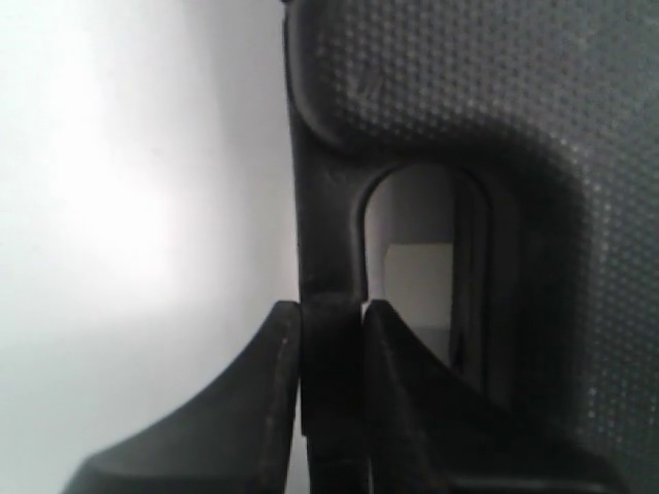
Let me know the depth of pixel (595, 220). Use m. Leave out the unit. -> 0.090
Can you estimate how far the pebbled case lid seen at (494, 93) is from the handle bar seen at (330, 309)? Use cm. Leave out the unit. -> 5.6
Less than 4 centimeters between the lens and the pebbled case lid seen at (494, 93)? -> Nope
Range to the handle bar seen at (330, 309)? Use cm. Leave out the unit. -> 11.2
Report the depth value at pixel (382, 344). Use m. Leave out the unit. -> 0.095
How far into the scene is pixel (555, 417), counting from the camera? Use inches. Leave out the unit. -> 3.9
